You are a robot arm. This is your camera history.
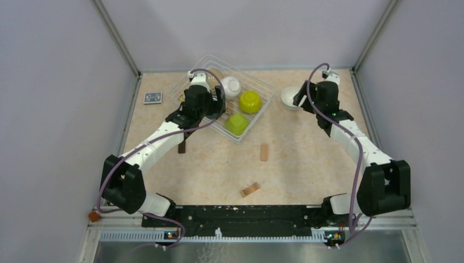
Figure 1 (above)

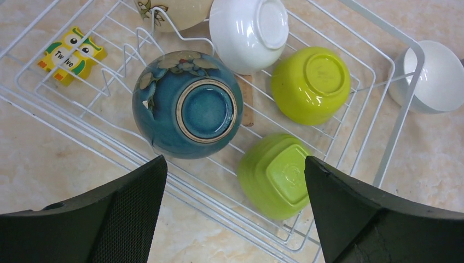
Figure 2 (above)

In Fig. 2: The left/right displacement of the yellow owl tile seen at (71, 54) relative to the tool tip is 210 mm to the left.
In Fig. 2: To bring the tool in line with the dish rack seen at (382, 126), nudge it right.
